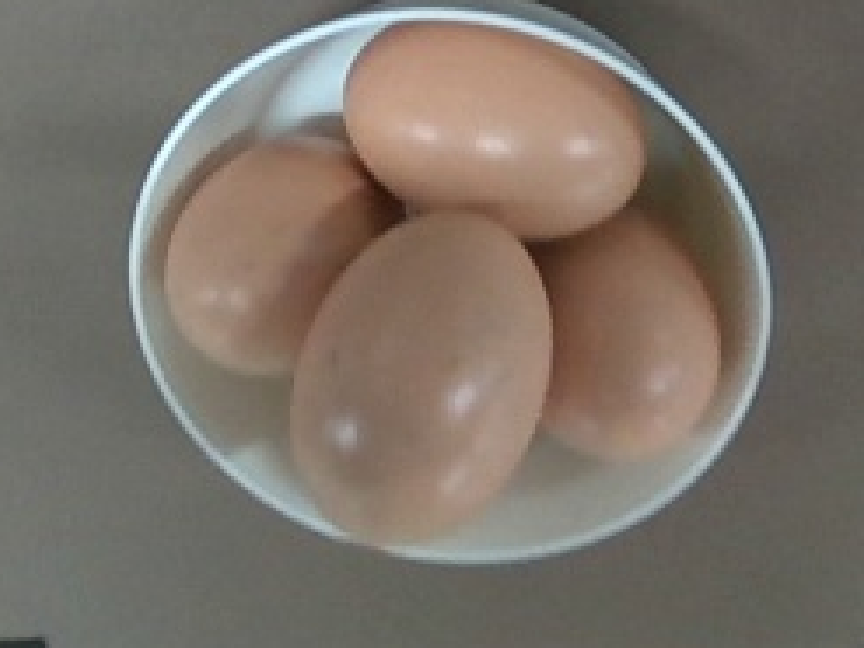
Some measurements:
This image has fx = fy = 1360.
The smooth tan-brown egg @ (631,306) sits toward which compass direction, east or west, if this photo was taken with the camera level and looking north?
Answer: east
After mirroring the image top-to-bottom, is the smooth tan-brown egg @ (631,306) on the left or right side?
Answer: right
